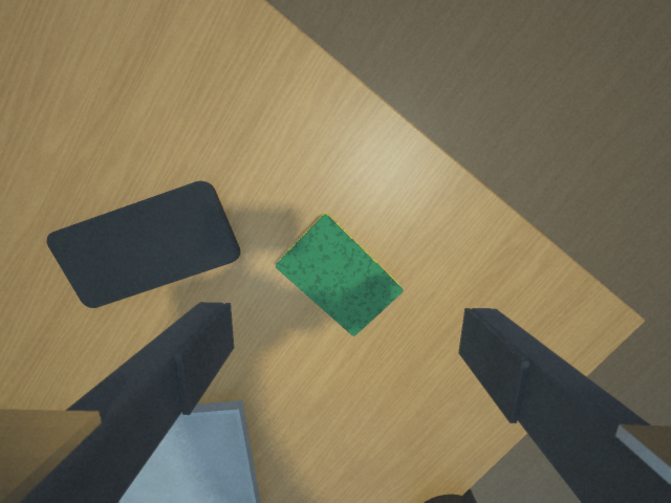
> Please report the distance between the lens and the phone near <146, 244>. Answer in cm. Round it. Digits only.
23
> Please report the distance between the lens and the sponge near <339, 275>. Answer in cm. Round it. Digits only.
22
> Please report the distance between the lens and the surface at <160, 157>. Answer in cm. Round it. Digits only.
22
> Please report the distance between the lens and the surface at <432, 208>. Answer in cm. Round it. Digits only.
24
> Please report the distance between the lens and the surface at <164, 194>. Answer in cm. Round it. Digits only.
22
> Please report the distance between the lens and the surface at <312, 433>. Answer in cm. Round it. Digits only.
29
